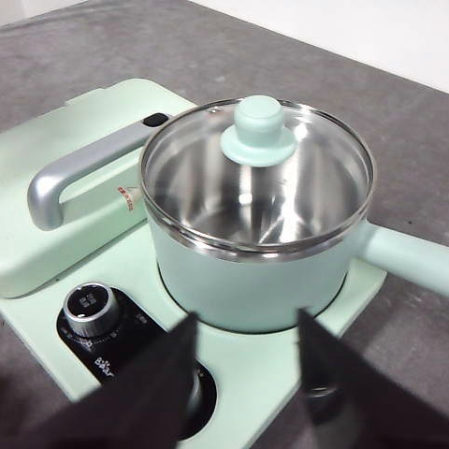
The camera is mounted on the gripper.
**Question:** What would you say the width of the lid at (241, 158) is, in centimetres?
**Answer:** 10.1 centimetres.

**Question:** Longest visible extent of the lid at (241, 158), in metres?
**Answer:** 0.151 metres.

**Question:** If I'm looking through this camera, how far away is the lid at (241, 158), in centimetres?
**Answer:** 26.2 centimetres.

